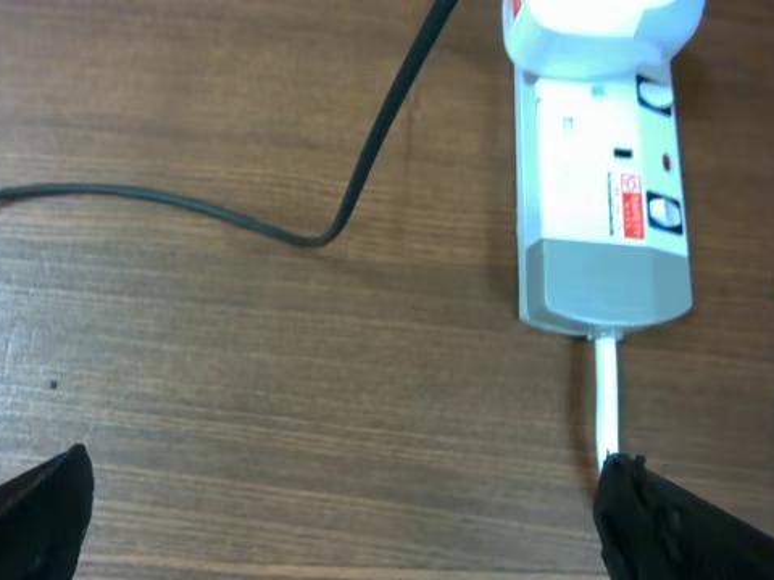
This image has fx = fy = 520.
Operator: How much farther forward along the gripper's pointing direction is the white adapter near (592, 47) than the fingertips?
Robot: 5.7 inches
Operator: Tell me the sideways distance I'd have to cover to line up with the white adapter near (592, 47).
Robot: 3.6 inches to the right
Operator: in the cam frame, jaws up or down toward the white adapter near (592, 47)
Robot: up
